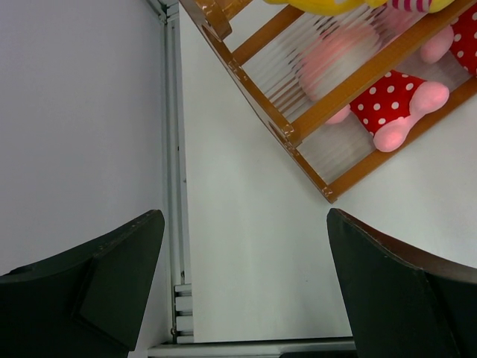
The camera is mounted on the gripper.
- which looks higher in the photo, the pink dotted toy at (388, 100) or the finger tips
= the pink dotted toy at (388, 100)
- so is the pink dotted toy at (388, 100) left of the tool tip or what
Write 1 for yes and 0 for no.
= 0
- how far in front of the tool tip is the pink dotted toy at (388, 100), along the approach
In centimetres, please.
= 21.4
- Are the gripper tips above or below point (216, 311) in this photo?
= above
